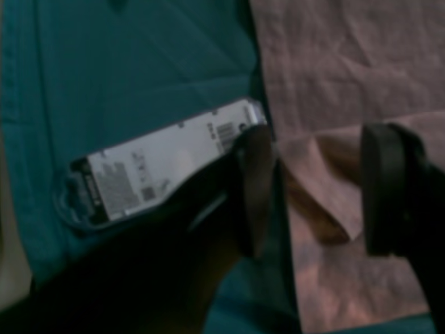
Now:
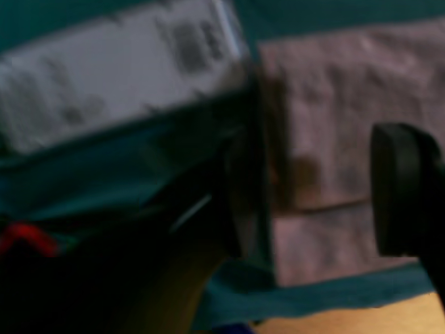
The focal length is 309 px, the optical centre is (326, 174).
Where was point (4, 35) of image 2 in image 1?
[101, 133]
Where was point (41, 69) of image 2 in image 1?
[126, 159]
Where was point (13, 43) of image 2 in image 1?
[106, 139]
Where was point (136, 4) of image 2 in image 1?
[193, 108]
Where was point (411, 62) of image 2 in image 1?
hidden
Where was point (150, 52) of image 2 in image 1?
[202, 145]
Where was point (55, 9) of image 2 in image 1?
[136, 114]
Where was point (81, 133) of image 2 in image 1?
[151, 204]
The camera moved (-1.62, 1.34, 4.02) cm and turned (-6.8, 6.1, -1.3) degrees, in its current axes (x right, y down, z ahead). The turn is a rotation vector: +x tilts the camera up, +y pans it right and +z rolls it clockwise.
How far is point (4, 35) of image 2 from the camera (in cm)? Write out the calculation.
Same point in image 1: (101, 133)
Lens distortion: too large to triangulate
Depth by eye ≈ 15.3 cm
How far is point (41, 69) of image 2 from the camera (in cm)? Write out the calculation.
Same point in image 1: (126, 159)
Lens distortion: too large to triangulate
Depth by eye ≈ 14.3 cm
